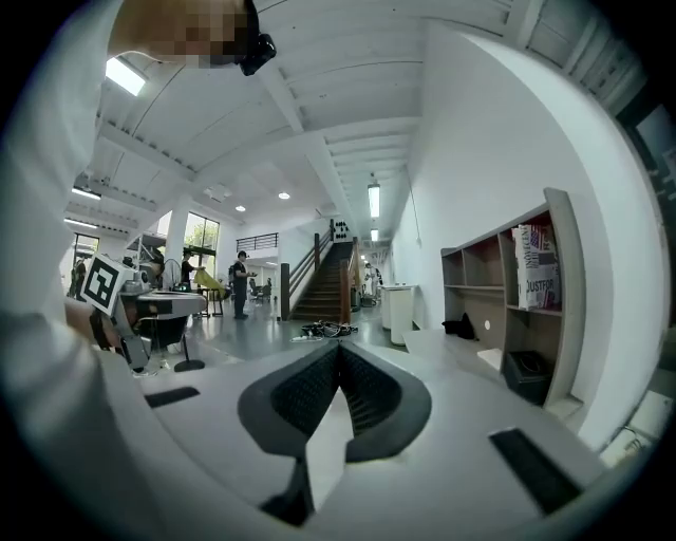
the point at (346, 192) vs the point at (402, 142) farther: the point at (346, 192)
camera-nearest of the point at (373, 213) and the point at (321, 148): the point at (321, 148)
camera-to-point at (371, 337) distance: 2.34 metres
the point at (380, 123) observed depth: 1.31 metres
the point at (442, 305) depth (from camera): 1.39 metres
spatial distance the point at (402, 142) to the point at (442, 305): 2.10 metres
